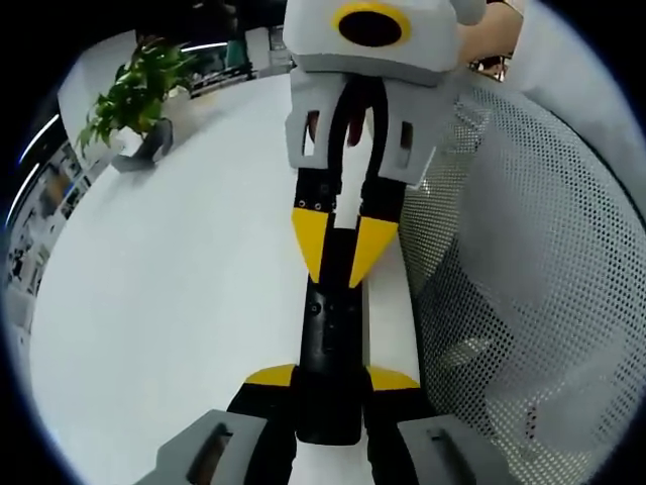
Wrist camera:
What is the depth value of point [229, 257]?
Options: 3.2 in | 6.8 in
6.8 in
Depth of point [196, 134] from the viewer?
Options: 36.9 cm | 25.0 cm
36.9 cm
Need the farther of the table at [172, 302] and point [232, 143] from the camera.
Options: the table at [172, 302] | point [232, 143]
point [232, 143]
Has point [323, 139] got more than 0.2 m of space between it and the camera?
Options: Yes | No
No
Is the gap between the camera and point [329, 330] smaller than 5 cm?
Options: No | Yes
No
